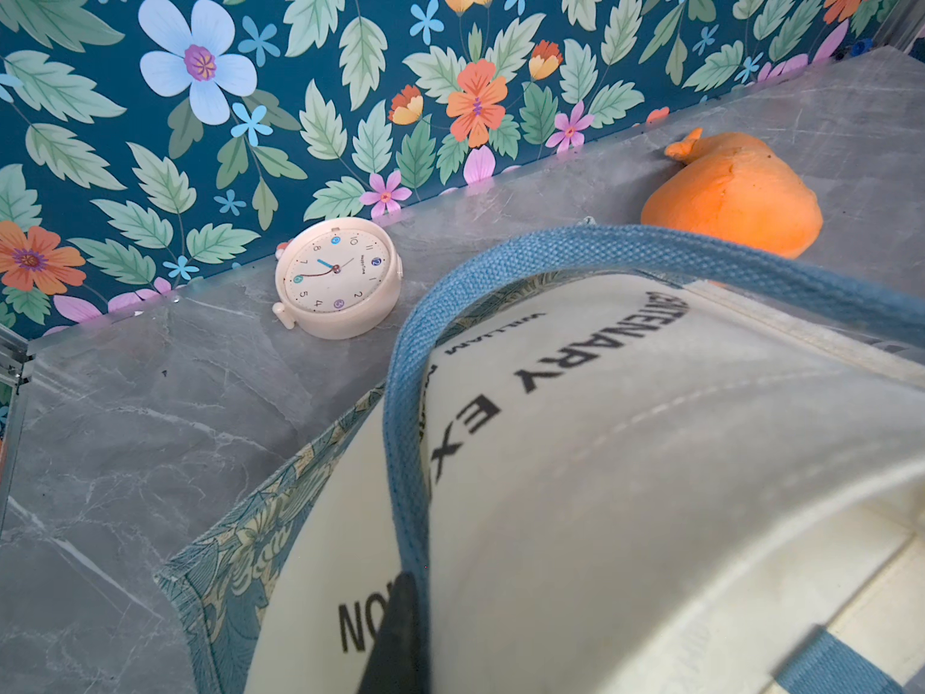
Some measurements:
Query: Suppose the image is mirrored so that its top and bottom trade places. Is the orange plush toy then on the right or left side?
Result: right
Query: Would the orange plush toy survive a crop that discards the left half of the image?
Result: yes
